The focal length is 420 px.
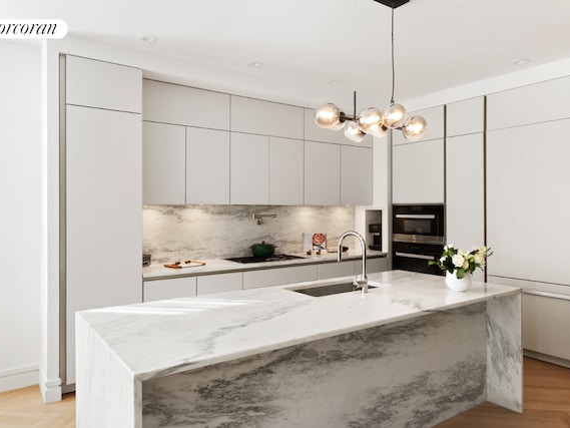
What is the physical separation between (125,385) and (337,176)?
3.99m

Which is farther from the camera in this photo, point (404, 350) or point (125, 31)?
point (125, 31)

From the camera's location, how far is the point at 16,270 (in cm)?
341

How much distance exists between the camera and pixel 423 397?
273 cm

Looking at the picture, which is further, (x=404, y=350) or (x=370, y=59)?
(x=370, y=59)

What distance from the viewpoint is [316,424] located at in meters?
2.22

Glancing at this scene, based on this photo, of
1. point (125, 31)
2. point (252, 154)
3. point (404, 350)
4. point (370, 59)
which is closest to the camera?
point (404, 350)

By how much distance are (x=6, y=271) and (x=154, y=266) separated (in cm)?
122

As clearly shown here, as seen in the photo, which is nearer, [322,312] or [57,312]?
[322,312]

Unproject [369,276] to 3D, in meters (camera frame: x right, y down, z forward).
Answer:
(0.66, 0.48, 3.29)

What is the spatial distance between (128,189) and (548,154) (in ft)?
12.2

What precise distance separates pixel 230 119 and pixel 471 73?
241 centimetres

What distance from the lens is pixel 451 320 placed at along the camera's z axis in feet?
9.51

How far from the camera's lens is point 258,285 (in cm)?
418

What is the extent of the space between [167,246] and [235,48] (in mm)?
2019

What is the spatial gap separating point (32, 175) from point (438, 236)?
13.4 ft

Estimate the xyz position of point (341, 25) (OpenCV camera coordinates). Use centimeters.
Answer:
(41, -136, 305)

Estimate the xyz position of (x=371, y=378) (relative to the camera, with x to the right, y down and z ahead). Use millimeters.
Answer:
(501, 957, 2458)

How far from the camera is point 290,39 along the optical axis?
10.8ft

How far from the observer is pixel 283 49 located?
138 inches

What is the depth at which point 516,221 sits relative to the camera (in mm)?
4100

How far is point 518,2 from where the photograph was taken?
8.97 ft

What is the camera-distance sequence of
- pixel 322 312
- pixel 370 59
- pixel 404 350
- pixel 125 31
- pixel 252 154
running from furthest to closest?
pixel 252 154 → pixel 370 59 → pixel 125 31 → pixel 404 350 → pixel 322 312
